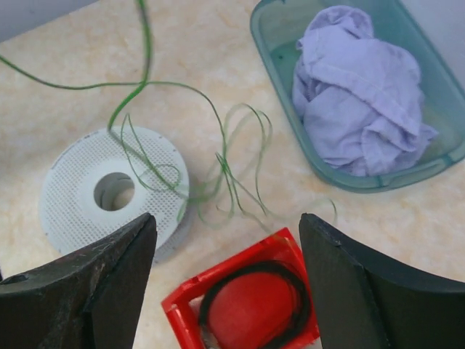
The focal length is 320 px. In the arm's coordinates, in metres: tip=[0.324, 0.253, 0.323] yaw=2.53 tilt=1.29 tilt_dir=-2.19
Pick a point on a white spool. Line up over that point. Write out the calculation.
White spool: pixel (91, 174)
Where the gripper would land: (230, 284)
Gap right in the picture ≈ -0.190 m
Gap up in the picture ≈ 0.135 m
Picture right, in the arm's axes = (cos(yaw), sin(yaw)) = (cos(2.53), sin(2.53)) = (-0.819, 0.574)
Picture up, in the arm's axes = (-sin(yaw), cos(yaw)) = (-0.574, -0.819)
Move = gap right × picture right + gap up × picture up = -0.190 × (-0.819, 0.574) + 0.135 × (-0.574, -0.819) = (0.078, -0.220) m
Goal = tip + move = (0.324, 0.253) + (0.078, -0.220) = (0.402, 0.033) m
Length of the move = √(0.078² + (-0.220)²) = 0.233 m
Lined up already (within 0.02 m)? 0.233 ≥ 0.02, so no
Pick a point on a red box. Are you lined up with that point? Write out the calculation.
Red box: pixel (279, 249)
Where the gripper would land: (230, 284)
Gap right in the picture ≈ 0.061 m
Gap up in the picture ≈ 0.038 m
Picture right, in the arm's axes = (cos(yaw), sin(yaw)) = (cos(2.53), sin(2.53)) = (-0.819, 0.574)
Picture up, in the arm's axes = (-sin(yaw), cos(yaw)) = (-0.574, -0.819)
Move = gap right × picture right + gap up × picture up = 0.061 × (-0.819, 0.574) + 0.038 × (-0.574, -0.819) = (-0.072, 0.004) m
Goal = tip + move = (0.324, 0.253) + (-0.072, 0.004) = (0.252, 0.257) m
Length of the move = √((-0.072)² + 0.004²) = 0.072 m
Lined up (within 0.02 m)? 0.072 ≥ 0.02, so no
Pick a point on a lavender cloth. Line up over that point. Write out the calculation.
Lavender cloth: pixel (358, 97)
Where the gripper would land: (230, 284)
Gap right in the picture ≈ 0.179 m
Gap up in the picture ≈ 0.241 m
Picture right, in the arm's axes = (cos(yaw), sin(yaw)) = (cos(2.53), sin(2.53)) = (-0.819, 0.574)
Picture up, in the arm's axes = (-sin(yaw), cos(yaw)) = (-0.574, -0.819)
Move = gap right × picture right + gap up × picture up = 0.179 × (-0.819, 0.574) + 0.241 × (-0.574, -0.819) = (-0.285, -0.095) m
Goal = tip + move = (0.324, 0.253) + (-0.285, -0.095) = (0.039, 0.158) m
Length of the move = √((-0.285)² + (-0.095)²) = 0.300 m
Lined up already (within 0.02 m)? 0.300 ≥ 0.02, so no
